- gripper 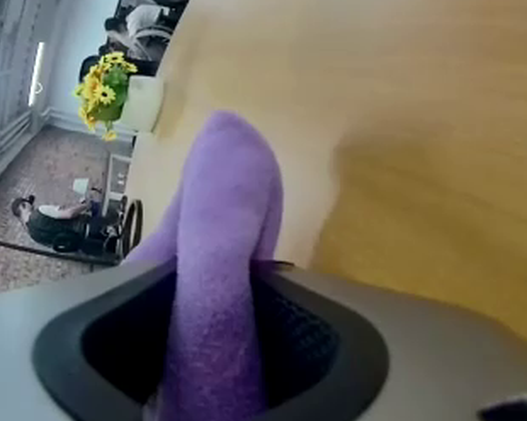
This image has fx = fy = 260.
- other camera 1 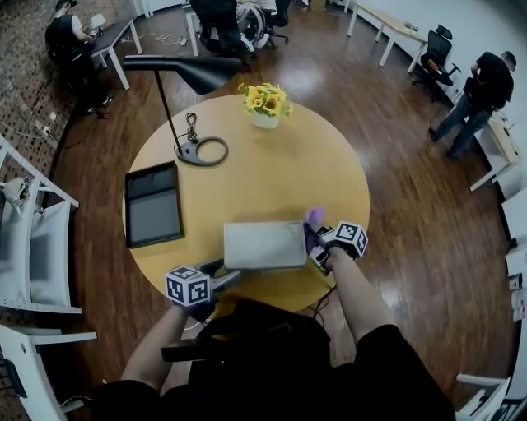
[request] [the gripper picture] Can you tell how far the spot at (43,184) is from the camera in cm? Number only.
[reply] 305.4
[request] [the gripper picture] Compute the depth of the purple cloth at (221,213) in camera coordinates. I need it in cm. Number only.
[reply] 8.4
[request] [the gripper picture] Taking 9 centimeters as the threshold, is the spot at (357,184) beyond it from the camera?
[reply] Yes
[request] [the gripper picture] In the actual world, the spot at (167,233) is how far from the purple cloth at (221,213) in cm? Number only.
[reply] 2.3
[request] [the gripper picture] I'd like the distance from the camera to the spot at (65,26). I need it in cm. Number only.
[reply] 294.1
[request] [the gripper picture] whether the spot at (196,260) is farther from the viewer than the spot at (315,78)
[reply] No
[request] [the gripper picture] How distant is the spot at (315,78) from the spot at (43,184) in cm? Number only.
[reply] 442.8
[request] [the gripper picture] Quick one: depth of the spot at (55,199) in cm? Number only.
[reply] 297.7
